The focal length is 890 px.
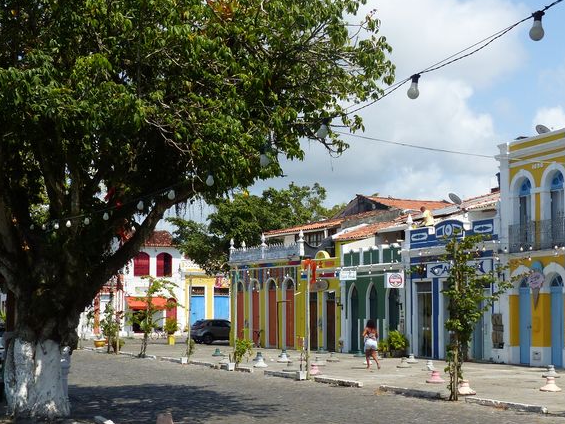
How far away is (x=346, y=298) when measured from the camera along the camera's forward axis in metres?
38.7

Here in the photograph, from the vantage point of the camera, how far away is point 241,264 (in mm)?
47821

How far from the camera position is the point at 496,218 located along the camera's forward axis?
3142 cm

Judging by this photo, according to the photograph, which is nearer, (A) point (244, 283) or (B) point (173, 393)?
(B) point (173, 393)

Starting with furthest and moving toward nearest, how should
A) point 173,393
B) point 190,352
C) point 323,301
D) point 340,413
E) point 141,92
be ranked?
point 323,301
point 190,352
point 173,393
point 340,413
point 141,92

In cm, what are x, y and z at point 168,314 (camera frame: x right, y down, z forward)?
(-809, 728, 6340)

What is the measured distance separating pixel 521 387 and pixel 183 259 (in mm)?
45764

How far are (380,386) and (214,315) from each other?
1708 inches

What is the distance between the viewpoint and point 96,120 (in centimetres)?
1204

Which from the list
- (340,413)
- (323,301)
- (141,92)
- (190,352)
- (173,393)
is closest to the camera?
(141,92)

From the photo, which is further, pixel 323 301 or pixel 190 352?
pixel 323 301

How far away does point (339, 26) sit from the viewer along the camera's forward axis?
14.3 meters

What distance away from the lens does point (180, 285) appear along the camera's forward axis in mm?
63676

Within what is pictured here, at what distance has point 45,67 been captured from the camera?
11990 mm

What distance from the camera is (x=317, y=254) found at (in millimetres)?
41366

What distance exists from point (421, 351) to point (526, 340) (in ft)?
17.8

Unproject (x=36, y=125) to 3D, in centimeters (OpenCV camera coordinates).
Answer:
(-352, -123, 1296)

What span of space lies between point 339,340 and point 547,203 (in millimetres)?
12933

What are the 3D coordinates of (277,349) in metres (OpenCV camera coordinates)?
(-0.24, 6.63, 42.93)

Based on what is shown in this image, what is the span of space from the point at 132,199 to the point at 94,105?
322 centimetres

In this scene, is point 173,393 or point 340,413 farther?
point 173,393

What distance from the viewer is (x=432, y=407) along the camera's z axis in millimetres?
17645

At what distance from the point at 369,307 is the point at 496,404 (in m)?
19.6
